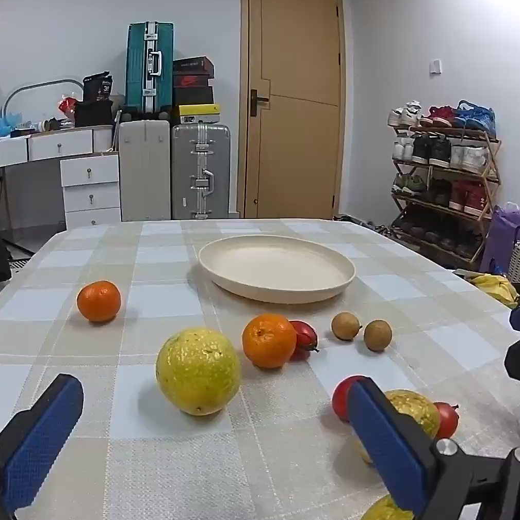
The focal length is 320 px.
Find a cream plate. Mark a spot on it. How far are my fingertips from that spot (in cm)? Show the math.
Where the fingertips would meet: at (213, 368), depth ≈ 13.1 cm
Cream plate: at (263, 267), depth ≈ 42.7 cm
Ahead = object depth - fingertip depth = 42.7 - 13.1 = 29.6 cm
Right of the fingertips ≈ 6.7 cm
Down from the fingertips ≈ -5.9 cm
Straight-line distance = √(ahead² + right² + down²) = √(29.6² + 6.7² + (-5.9)²) = 30.9 cm
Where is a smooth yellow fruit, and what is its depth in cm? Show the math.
Location: (197, 363)
Opposite edges: (168, 339), (229, 400)
Apparent span = √((229 - 168)² + (400 - 339)²) = 86 px
Actual span ≈ 5.3 cm
Distance from the camera = focal length · actual span / apparent span = 320 · 5.3 / 86 = 19.7 cm
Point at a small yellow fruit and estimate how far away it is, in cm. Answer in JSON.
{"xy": [344, 323], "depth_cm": 27.5}
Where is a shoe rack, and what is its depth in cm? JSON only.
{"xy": [455, 132], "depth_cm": 130.7}
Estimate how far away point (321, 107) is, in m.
2.918
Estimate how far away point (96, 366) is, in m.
0.250
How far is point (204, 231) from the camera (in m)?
0.615
